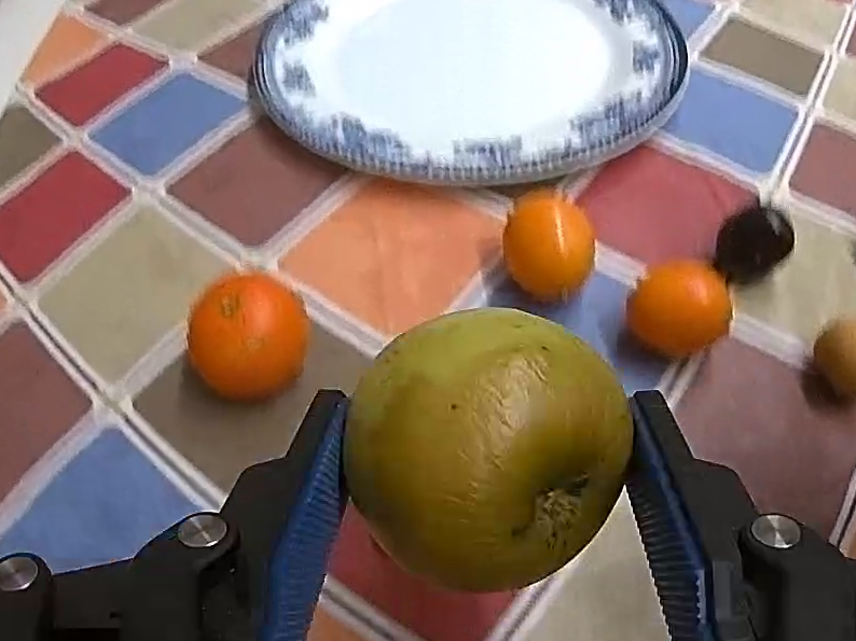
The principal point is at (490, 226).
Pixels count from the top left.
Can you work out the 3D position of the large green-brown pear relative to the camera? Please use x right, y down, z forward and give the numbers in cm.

(0.1, 3.0, 9.1)

